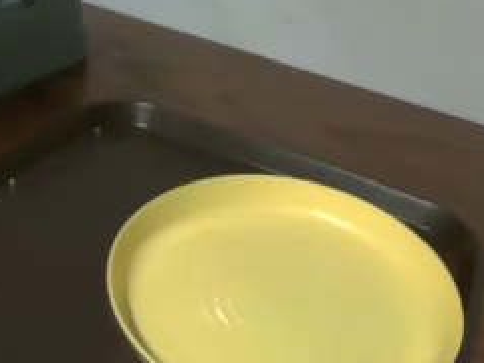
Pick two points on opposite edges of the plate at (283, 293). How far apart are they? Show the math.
True size ~ 18.1 cm
Edges: (110, 262), (458, 349)
Apparent size = sqrt((458 - 110)**2 + (349 - 262)**2) = 359 px
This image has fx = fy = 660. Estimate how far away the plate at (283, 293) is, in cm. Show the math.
Distance from the camera = focal length * true size / apparent size = 660 * 18.1 / 359 = 33.3 cm
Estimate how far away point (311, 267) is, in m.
0.377
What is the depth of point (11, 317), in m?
0.310
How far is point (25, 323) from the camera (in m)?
0.309
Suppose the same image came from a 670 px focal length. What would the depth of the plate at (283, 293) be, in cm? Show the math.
Distance from the camera = focal length * true size / apparent size = 670 * 18.1 / 359 = 33.8 cm
